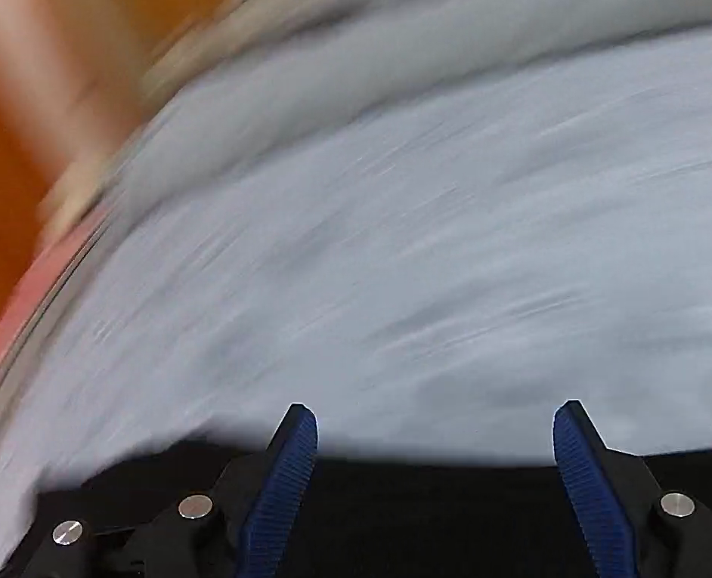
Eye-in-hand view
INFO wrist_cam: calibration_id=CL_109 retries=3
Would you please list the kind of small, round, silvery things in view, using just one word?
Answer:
Discs
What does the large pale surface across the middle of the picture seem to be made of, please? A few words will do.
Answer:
Some kind of fabric
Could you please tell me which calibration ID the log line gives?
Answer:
The calibration ID is CL_109.
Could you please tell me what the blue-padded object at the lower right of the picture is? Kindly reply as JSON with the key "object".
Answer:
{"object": "gripper finger"}
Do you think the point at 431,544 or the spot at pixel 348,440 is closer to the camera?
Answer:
point at 431,544
